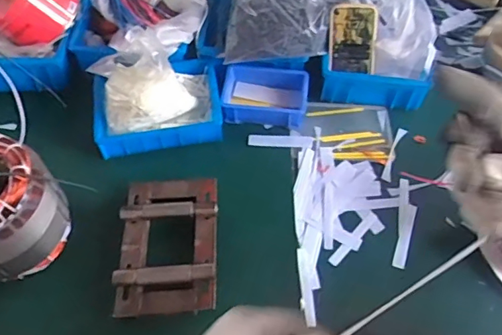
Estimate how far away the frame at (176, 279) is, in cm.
71.7
